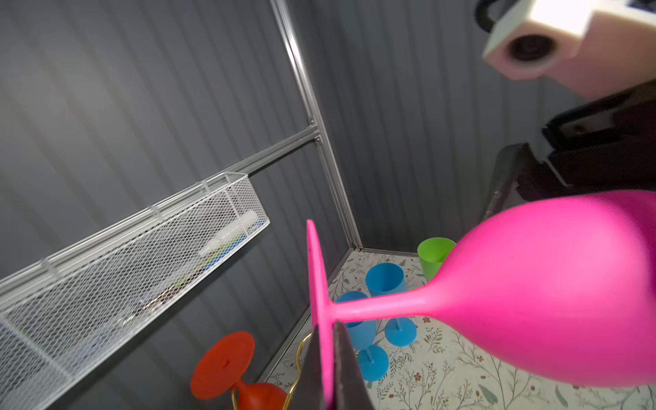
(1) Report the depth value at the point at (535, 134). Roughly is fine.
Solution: 501 mm
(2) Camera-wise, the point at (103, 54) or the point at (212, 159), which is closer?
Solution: the point at (103, 54)
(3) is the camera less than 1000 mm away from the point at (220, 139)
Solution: yes
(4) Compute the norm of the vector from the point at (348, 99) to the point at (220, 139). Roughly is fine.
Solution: 385 mm
